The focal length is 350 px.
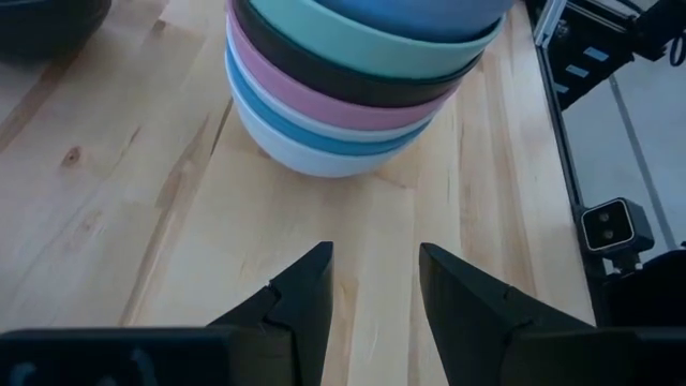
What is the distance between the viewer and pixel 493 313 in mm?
63

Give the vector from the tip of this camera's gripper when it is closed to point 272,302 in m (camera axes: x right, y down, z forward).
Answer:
(-0.024, 0.001, -0.043)

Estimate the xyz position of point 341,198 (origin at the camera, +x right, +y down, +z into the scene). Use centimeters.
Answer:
(-0.4, 0.2, 28.7)

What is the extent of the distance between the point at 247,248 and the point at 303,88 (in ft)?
0.423

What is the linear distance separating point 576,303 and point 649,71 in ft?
10.948

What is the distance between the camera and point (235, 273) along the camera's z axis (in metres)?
0.235

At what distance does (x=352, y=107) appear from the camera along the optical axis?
170mm

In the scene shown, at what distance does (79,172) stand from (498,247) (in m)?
0.338

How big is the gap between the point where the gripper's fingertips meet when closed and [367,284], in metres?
0.159

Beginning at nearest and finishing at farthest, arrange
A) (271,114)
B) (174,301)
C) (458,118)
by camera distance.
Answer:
1. (271,114)
2. (174,301)
3. (458,118)

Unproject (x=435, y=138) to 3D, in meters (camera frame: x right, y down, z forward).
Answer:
(0.092, -0.059, 0.354)

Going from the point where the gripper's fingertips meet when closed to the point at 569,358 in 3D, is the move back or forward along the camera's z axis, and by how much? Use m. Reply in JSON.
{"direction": "back", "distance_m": 0.065}

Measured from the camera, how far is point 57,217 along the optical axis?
217mm

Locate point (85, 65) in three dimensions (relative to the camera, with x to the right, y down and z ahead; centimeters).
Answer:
(-20.4, -10.2, 26.8)

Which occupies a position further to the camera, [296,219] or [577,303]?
[577,303]

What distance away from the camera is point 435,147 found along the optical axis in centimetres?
34.9

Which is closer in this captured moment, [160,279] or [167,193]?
[160,279]

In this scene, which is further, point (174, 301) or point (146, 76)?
point (146, 76)

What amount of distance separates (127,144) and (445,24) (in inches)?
9.10

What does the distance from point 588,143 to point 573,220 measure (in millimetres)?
2035

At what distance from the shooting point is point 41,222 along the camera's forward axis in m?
0.213

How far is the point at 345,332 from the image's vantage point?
24.0 cm

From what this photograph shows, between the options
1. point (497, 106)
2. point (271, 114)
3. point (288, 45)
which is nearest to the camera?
point (288, 45)

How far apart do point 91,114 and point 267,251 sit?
165mm

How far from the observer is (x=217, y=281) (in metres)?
0.229

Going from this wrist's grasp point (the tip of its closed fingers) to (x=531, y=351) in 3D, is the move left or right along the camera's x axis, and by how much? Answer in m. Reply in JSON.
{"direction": "right", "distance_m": 0.018}

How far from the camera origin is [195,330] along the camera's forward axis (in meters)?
0.036
